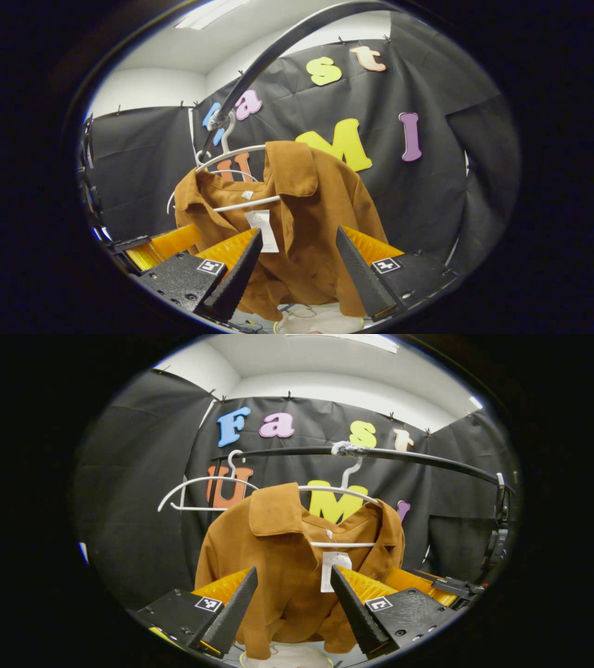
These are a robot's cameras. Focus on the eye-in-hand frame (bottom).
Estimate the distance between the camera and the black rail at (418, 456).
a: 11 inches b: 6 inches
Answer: b
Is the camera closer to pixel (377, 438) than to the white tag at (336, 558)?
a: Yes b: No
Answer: b
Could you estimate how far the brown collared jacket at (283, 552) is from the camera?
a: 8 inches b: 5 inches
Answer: a
